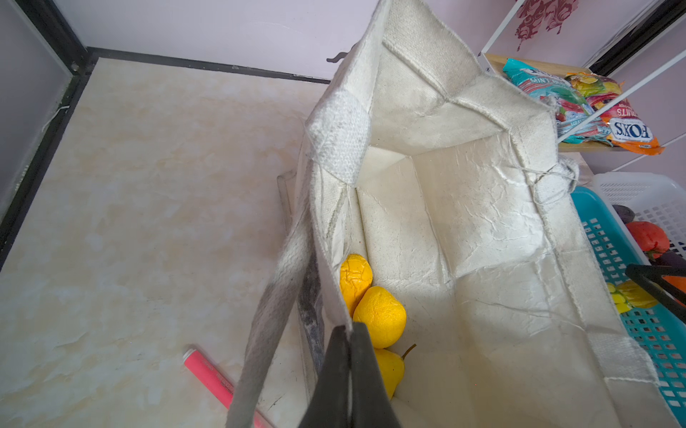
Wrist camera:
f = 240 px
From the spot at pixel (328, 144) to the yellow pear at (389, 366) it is 26.0cm.
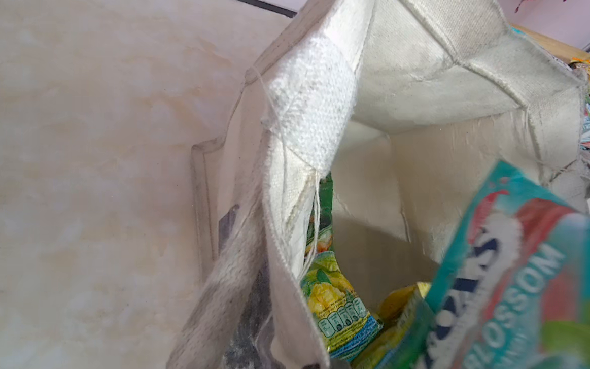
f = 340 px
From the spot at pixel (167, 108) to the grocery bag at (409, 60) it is 29.0cm.
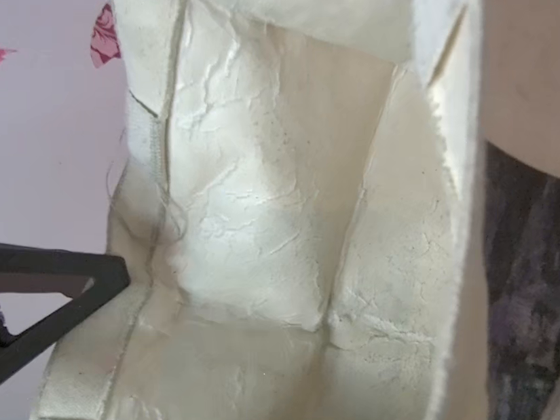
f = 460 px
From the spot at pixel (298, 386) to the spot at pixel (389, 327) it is 6.6cm.
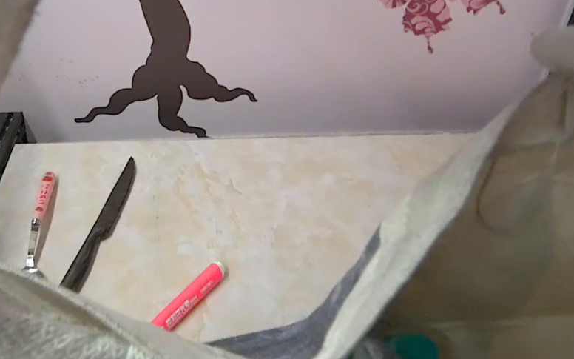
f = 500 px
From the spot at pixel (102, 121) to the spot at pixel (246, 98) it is 20.4cm.
